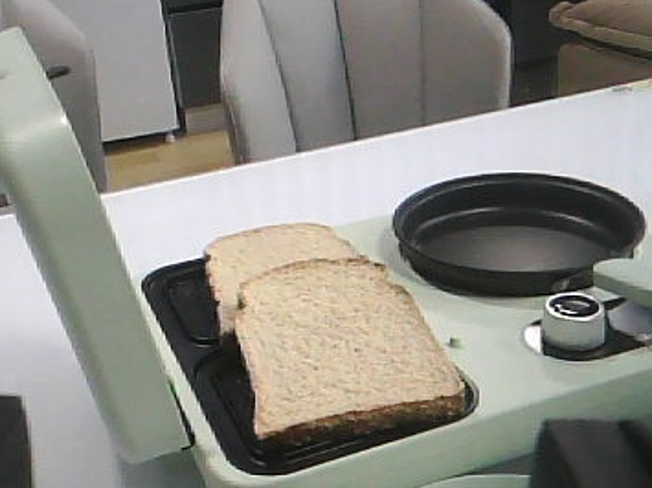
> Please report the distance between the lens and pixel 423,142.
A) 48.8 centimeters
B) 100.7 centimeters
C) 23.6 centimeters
B) 100.7 centimeters
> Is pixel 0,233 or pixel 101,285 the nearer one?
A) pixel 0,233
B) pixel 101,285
B) pixel 101,285
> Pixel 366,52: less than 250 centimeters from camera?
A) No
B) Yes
B) Yes
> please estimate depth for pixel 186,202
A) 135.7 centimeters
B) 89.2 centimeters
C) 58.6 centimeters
B) 89.2 centimeters
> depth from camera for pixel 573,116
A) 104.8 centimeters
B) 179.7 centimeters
A) 104.8 centimeters
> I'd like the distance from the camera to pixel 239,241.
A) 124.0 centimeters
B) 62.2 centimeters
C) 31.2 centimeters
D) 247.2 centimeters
B) 62.2 centimeters
